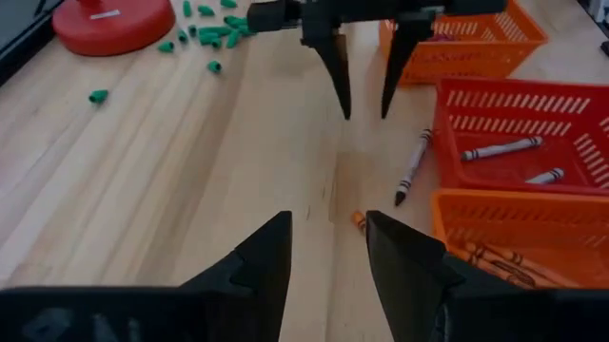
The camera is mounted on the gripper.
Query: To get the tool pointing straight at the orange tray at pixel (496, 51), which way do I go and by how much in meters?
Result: right: 0.178 metres and up: 0.066 metres
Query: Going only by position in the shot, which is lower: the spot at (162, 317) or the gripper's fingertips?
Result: the spot at (162, 317)
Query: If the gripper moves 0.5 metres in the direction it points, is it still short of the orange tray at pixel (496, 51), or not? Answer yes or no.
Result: no
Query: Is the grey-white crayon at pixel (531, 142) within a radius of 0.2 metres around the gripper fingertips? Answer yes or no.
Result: no
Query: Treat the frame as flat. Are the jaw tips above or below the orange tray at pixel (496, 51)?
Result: below
